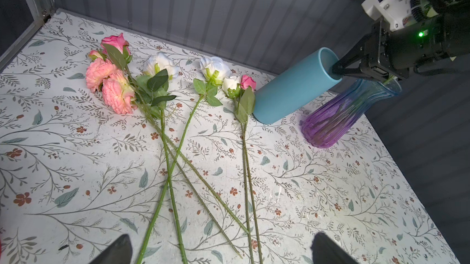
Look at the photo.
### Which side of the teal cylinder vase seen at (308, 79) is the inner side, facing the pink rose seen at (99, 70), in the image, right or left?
Left

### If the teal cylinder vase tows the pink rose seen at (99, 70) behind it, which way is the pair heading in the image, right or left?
Right

